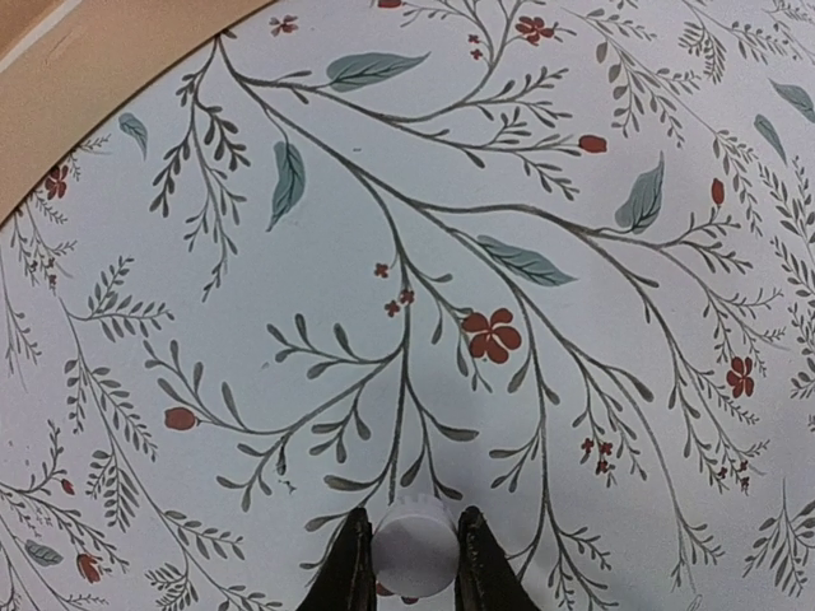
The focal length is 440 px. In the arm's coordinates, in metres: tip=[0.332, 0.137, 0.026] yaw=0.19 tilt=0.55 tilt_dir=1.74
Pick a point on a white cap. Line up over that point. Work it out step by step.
White cap: pixel (414, 546)
Spot straight below the gripper: (414, 525)
Offset right in the image ≈ -0.001 m
Offset up in the image ≈ 0.001 m
Image right, in the arm's axes = (cos(yaw), sin(yaw)) = (cos(0.19), sin(0.19)) = (0.982, 0.189)
Image up, in the arm's axes = (-sin(yaw), cos(yaw)) = (-0.189, 0.982)
Move = offset right × image right + offset up × image up = -0.001 × (0.982, 0.189) + 0.001 × (-0.189, 0.982) = (-0.001, 0.001) m
Target = tip + move = (0.332, 0.137) + (-0.001, 0.001) = (0.331, 0.138) m
Length of the move = √((-0.001)² + 0.001²) = 0.001 m
Lined up to begin with (within 0.02 m)? 0.001 < 0.02, so yes
